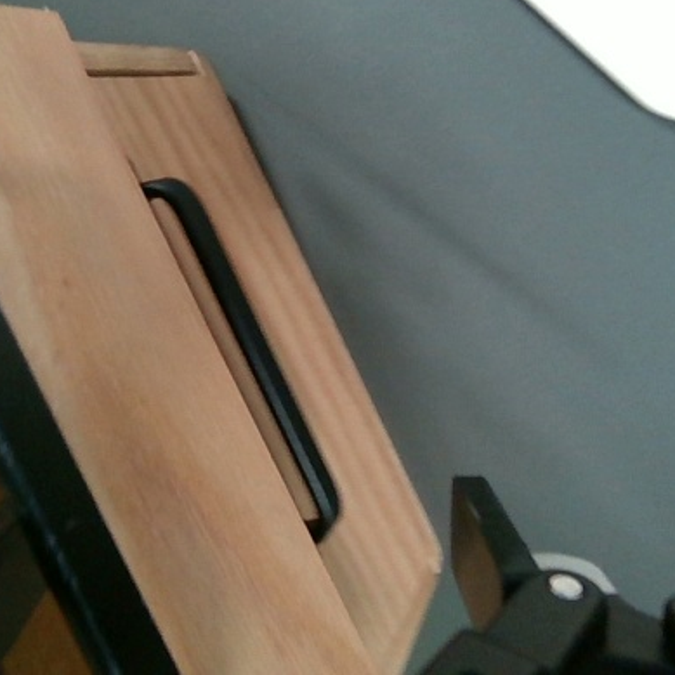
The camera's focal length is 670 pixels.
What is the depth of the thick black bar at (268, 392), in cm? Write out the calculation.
Physical size: about 15.6 cm
Edge pixels: (164, 179), (333, 525)
Size in the image = sqrt((333 - 164)^2 + (525 - 179)^2) = 385 px
Distance from the camera = focal length * physical size / size in the image = 670 * 15.6 / 385 = 27.1 cm
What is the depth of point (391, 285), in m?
0.38
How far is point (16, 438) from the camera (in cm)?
11.7
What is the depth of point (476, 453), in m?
0.38
